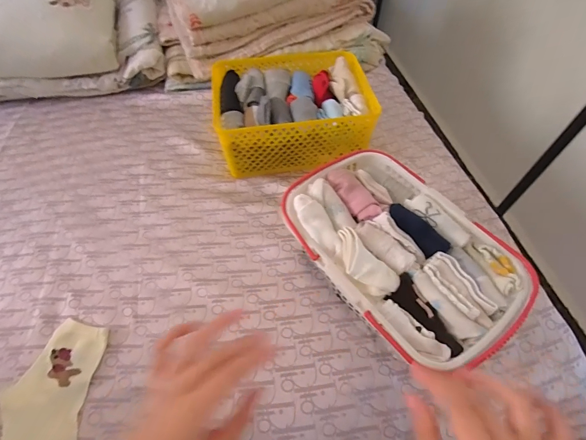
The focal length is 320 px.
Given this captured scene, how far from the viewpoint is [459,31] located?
1180 mm

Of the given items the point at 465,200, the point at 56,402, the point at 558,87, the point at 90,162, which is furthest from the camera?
the point at 558,87

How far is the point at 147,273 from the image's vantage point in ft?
1.582

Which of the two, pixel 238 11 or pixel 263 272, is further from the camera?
pixel 238 11

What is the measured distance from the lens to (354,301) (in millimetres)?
355

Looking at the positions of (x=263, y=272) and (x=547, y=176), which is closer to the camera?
(x=263, y=272)

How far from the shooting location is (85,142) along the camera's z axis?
638 mm

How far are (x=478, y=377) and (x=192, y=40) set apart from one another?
2.408 ft

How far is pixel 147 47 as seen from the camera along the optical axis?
0.674m

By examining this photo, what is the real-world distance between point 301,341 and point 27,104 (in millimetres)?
771

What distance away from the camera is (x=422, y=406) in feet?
0.808

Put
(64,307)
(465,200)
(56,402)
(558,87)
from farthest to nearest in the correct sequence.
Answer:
(558,87) → (465,200) → (64,307) → (56,402)

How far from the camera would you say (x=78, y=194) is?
56.5 cm

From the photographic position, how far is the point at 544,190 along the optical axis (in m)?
0.940

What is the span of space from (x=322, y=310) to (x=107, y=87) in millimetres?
657

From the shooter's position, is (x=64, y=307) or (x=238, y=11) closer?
(x=64, y=307)

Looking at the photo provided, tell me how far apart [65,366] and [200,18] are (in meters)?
0.636

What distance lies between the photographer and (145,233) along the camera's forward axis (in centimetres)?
52.1

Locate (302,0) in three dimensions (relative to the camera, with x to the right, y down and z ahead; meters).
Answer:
(0.021, -0.468, 0.681)

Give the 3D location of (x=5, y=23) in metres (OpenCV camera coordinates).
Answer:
(-0.523, -0.358, 0.583)

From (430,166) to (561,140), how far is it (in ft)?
0.673

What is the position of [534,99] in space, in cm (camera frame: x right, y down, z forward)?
(71.1, -35.3, 94.2)

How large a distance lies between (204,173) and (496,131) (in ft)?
3.331
